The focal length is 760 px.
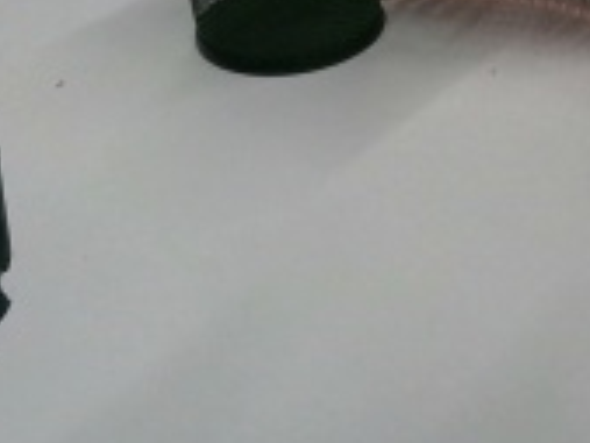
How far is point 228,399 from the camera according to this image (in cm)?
19.0

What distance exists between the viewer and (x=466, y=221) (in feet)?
0.751

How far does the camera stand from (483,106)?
0.895ft

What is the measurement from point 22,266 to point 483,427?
5.65 inches

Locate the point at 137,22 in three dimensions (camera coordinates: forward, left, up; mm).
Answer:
(359, 76, 96)

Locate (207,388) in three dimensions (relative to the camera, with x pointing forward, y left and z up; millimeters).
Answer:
(193, 22, -42)

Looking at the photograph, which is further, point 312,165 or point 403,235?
point 312,165

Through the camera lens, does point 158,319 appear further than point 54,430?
Yes

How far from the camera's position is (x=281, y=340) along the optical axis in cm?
20.2

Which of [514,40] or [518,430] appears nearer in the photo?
[518,430]

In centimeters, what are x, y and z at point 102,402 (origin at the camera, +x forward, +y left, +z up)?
(19.3, 4.8, -4.6)

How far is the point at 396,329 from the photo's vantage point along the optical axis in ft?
0.659

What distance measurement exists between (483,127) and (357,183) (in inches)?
2.03

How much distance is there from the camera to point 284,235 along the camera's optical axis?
0.233m

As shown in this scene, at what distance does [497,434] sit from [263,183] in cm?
11.3

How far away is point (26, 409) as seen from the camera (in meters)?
0.194

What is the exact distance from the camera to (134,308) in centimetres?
21.6

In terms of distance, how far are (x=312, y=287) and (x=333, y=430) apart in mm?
46

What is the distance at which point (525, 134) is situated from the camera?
25.8 centimetres

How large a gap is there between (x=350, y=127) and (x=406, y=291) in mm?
81

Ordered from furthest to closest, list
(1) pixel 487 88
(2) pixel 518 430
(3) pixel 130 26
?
(3) pixel 130 26, (1) pixel 487 88, (2) pixel 518 430

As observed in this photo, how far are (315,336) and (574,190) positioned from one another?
9.5cm

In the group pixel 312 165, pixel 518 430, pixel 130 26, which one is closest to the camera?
pixel 518 430
